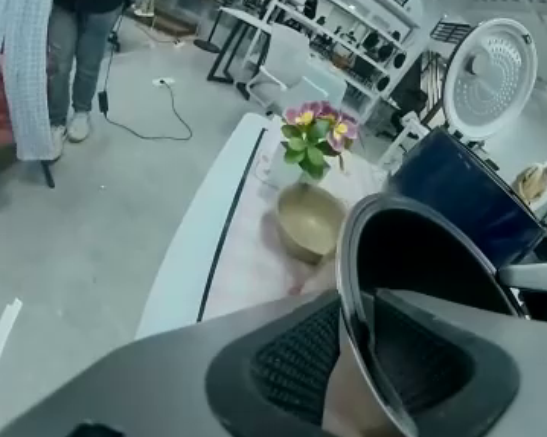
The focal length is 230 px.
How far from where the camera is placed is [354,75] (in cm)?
289.0

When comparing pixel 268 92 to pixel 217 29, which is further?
pixel 217 29

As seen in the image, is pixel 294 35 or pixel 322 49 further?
pixel 322 49

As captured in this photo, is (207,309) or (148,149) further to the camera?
(148,149)

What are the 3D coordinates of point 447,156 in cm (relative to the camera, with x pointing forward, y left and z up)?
(25.0, -23.7, 8.3)

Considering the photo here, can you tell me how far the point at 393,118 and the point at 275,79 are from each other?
8.970ft

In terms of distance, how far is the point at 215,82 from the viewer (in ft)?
7.259

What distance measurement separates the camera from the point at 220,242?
0.937 feet

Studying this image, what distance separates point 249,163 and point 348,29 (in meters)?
3.432

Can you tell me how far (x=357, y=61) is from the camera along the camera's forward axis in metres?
2.729

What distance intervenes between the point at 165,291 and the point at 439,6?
14.228 feet

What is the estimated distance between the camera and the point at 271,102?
1.518m

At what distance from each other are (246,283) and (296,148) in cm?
16.8

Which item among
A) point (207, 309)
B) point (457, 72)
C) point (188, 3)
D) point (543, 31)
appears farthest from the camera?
point (188, 3)

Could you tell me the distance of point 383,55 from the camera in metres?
2.428

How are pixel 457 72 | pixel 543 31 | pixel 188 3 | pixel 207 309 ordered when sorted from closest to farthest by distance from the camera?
pixel 207 309, pixel 457 72, pixel 543 31, pixel 188 3

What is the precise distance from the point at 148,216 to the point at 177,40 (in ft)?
9.110

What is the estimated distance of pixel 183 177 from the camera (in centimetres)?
136.6

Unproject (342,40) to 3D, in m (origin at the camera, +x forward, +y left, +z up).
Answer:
(2.473, -0.780, 2.417)

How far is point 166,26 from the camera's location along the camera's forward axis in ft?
8.304

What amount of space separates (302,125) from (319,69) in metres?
2.182

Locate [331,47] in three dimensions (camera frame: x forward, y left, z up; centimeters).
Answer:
(270.9, -68.7, 245.2)

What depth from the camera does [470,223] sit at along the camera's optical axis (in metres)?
0.230
